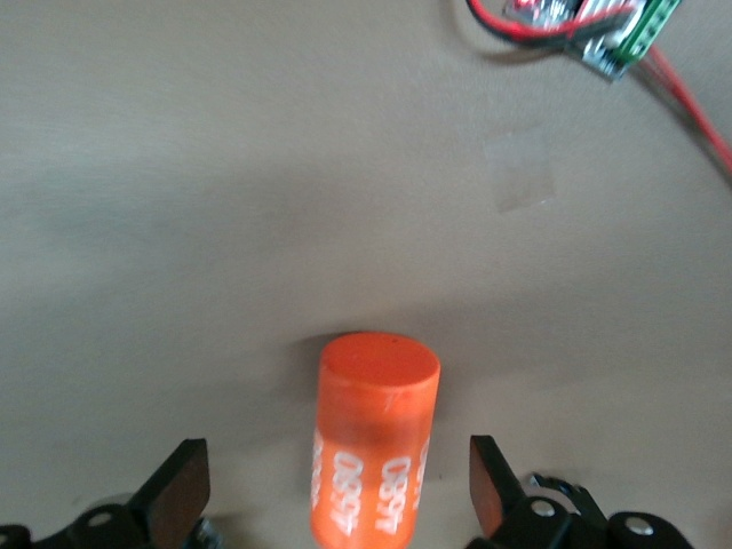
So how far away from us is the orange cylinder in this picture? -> 16.0 centimetres, roughly.
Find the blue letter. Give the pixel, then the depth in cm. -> No blue letter in view, so I can't say.
